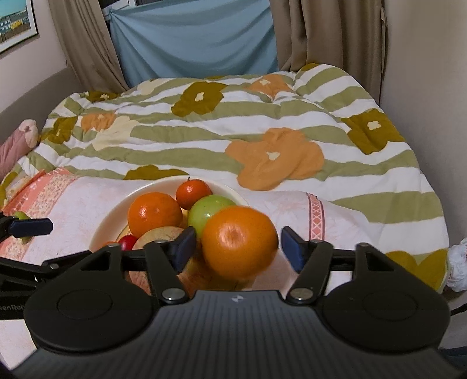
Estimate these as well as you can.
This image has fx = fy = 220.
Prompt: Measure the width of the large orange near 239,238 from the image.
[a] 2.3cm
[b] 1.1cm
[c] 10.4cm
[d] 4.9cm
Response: d

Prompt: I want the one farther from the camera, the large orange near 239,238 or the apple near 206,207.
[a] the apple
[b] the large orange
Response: a

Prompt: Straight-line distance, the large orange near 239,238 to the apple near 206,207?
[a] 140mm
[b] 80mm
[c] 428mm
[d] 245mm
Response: b

